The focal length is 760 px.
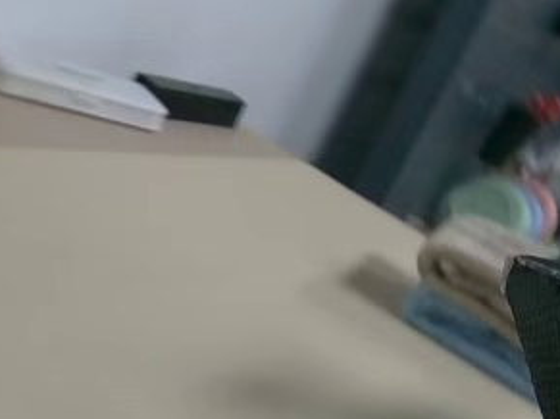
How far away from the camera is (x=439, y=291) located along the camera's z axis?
0.639 meters

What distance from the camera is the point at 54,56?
0.844m

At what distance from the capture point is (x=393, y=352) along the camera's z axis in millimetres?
568

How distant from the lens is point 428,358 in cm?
59.1

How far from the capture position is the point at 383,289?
0.687 meters

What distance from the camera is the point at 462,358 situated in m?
0.628

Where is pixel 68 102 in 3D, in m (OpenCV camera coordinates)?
(-0.216, -0.109, 0.757)

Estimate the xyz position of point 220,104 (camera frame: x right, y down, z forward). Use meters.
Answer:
(-0.076, -0.131, 0.954)

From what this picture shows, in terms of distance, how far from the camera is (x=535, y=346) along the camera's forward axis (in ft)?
0.329

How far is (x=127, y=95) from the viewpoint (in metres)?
0.810

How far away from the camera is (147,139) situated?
799 mm
